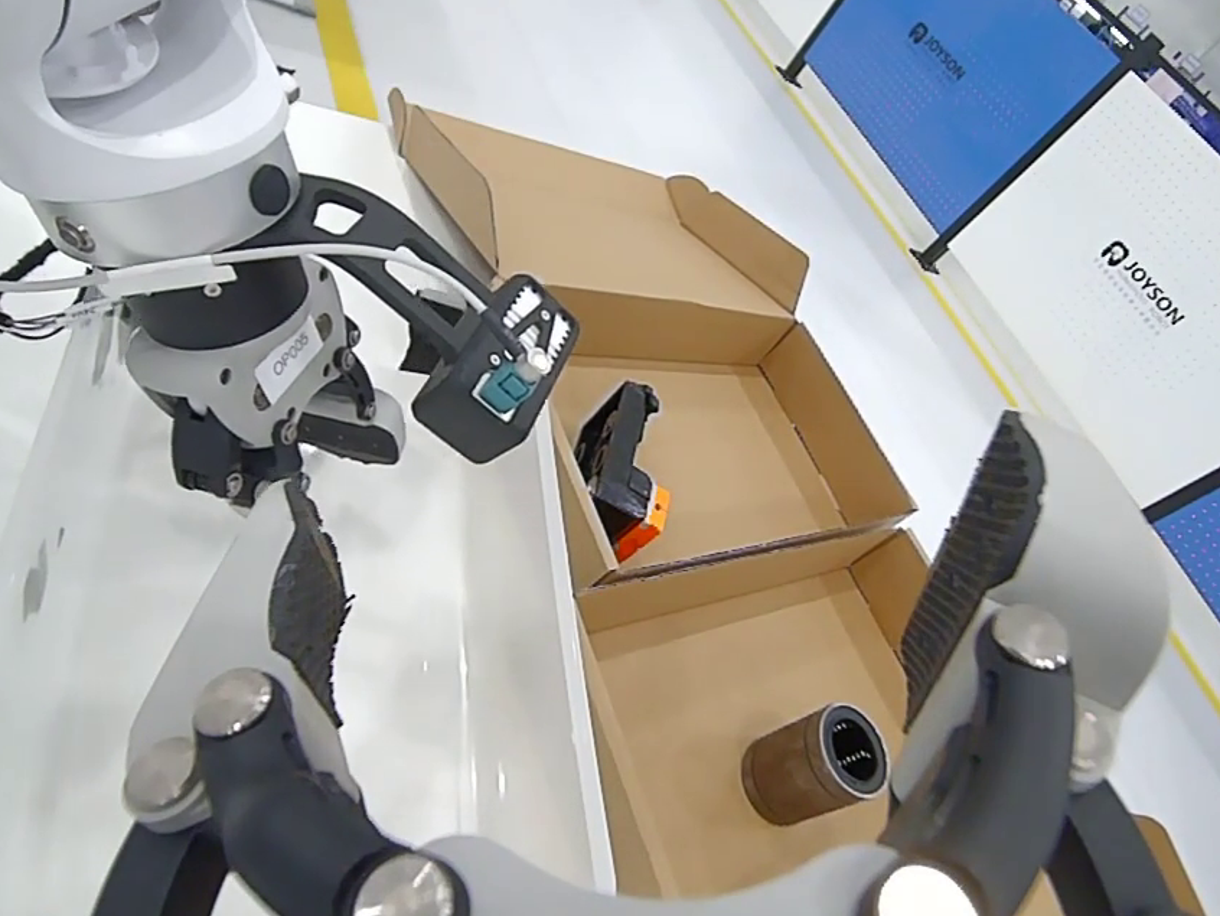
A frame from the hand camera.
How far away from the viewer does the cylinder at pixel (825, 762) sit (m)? 0.361 metres
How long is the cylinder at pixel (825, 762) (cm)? 8.3 centimetres
